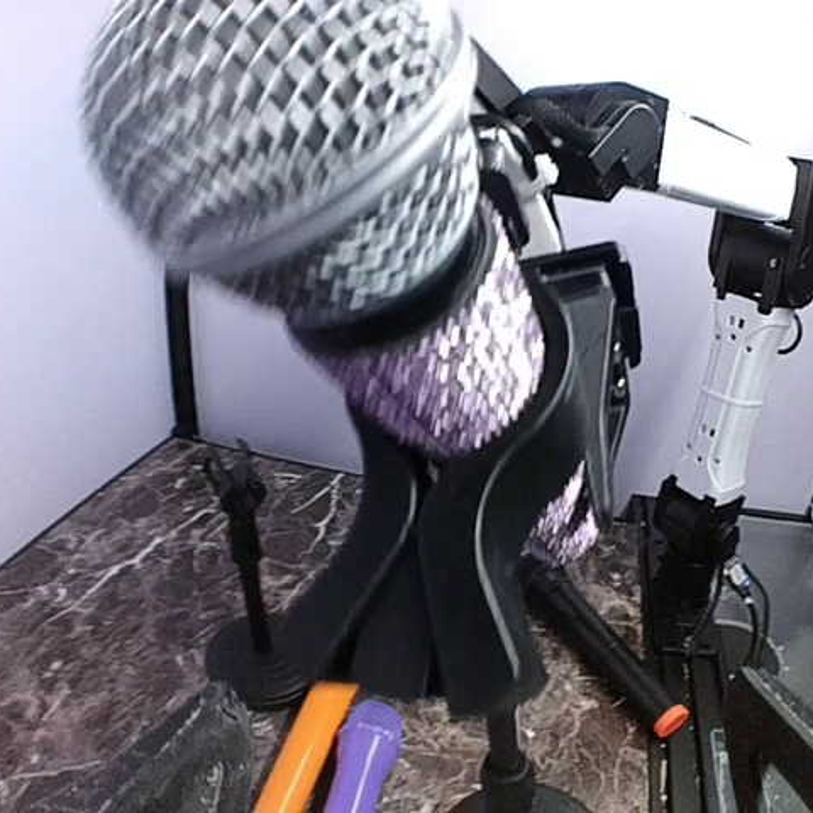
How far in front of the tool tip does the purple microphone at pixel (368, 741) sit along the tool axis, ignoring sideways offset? Estimated 7.0 in.
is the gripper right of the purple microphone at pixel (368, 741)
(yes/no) yes
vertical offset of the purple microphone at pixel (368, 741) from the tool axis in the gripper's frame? It's 11.2 in down in the gripper's frame.
